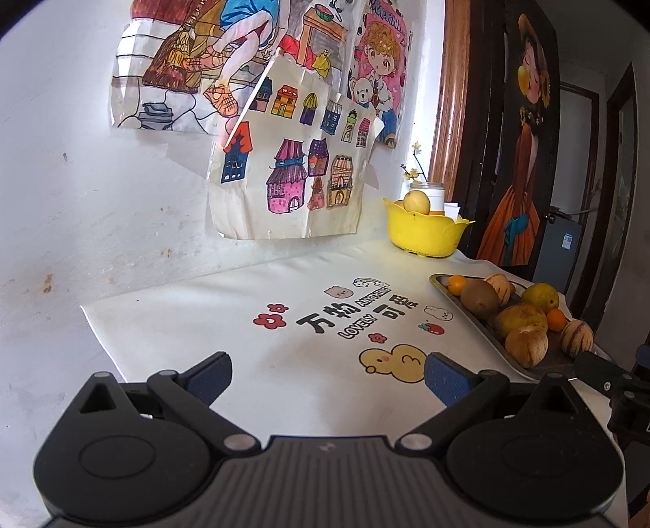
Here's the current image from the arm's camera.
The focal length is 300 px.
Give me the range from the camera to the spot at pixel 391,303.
38.4 centimeters

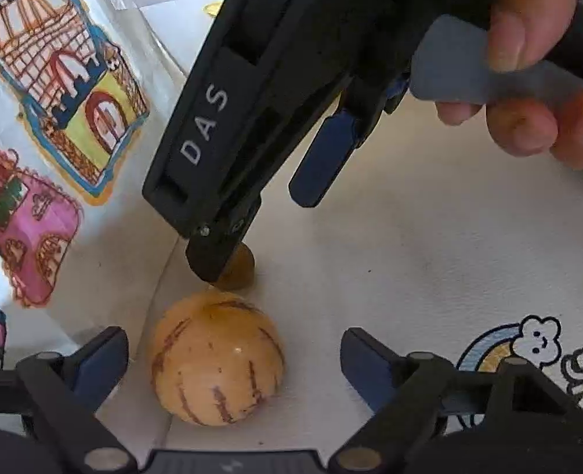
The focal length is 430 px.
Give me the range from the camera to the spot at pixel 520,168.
19.7 centimeters

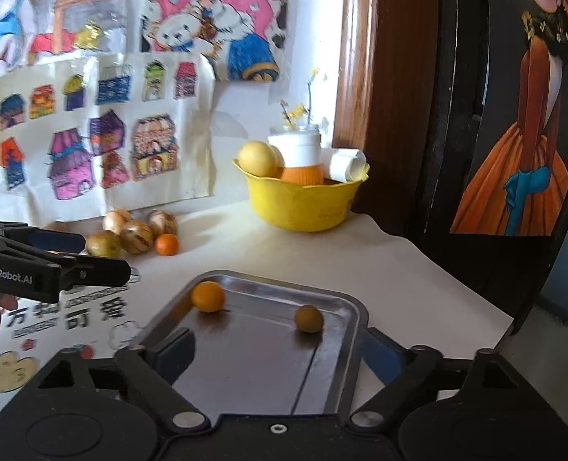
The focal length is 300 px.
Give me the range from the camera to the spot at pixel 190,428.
4.9 centimeters

